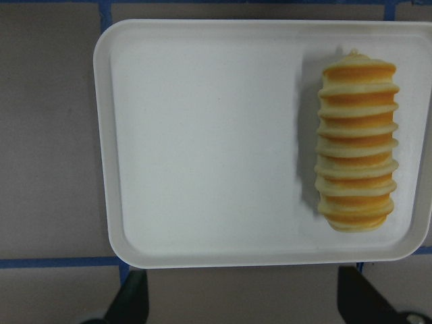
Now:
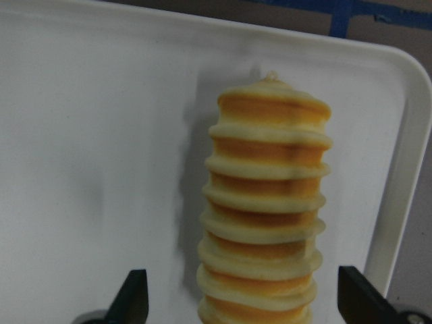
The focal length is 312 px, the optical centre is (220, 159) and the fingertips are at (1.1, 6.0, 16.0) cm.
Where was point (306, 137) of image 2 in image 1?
[388, 86]
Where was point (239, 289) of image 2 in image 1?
[353, 187]
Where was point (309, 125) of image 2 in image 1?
[386, 79]
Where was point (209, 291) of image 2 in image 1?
[331, 193]
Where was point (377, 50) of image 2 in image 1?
[418, 25]
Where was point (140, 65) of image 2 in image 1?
[264, 57]
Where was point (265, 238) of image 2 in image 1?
[367, 152]
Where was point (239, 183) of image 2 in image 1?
[349, 121]
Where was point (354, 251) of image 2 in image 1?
[411, 160]
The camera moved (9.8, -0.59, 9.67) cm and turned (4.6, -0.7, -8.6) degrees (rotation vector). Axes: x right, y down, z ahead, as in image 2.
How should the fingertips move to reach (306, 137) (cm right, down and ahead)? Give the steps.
Same point in image 1: (388, 86)
Lens distortion: small
Corrected for the turn = (388, 86) rotated by (-4.6, 0.7, 8.6) degrees = (398, 137)
Parallax in x = 398 − 306 = 92 px
Pixels from centre = 398 − 220 = 178 px
Depth = (focal length × move right − pixels from centre × move ahead) / parallax = (312 × 9.8 − 178 × 9.67) / 92 = (3057.6 − 1721.26) / 92 = 1336.34 / 92 = 14.5 cm
Right of the camera = (x − centre x) × depth / focal length = (306 − 220) × 14.5 / 312 = 4.0 cm
Down from the camera = (y − centre y) × depth / focal length = (137 − 159) × 14.5 / 312 = -1.0 cm
From the fingertips = (right, down, depth) − fingertips = (4.0, -1.0, 14.5) − (1.1, 6.0, 16.0) = (2.9, -7.0, -1.5) cm
Would closing now pinch that exact spot? no
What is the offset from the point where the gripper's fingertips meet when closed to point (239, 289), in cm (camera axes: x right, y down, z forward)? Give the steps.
Same point in image 1: (353, 187)
Lens distortion: small
Corrected for the turn = (353, 187) rotated by (-4.6, 0.7, 8.6) degrees = (352, 233)
Parallax in x = 352 − 239 = 113 px
Pixels from centre = 352 − 220 = 132 px
Depth = (focal length × move right − pixels from centre × move ahead) / parallax = (312 × 9.8 − 132 × 9.67) / 113 = (3057.6 − 1276.44) / 113 = 1781.16 / 113 = 15.8 cm
Right of the camera = (x − centre x) × depth / focal length = (239 − 220) × 15.8 / 312 = 1.0 cm
Down from the camera = (y − centre y) × depth / focal length = (289 − 159) × 15.8 / 312 = 6.6 cm
From the fingertips = (right, down, depth) − fingertips = (1.0, 6.6, 15.8) − (1.1, 6.0, 16.0) = (-0.1, 0.6, -0.2) cm
Would closing now pinch that exact spot? yes
